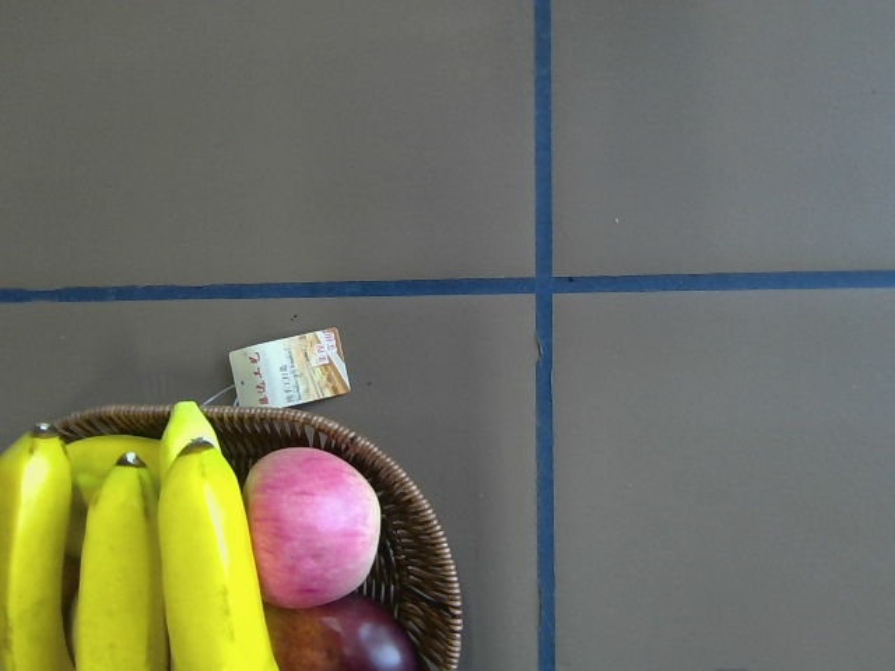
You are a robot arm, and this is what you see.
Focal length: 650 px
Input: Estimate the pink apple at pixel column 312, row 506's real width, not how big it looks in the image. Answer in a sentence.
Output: A gripper closing on the pink apple at pixel column 312, row 506 needs an opening of about 0.065 meters.
